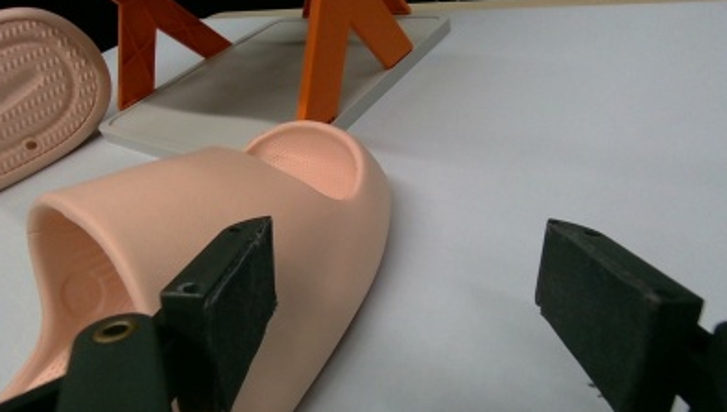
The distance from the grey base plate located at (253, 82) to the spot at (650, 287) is 35.5 centimeters.
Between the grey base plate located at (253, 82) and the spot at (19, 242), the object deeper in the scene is the grey base plate located at (253, 82).
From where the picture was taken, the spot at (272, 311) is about 9.5 centimeters away.
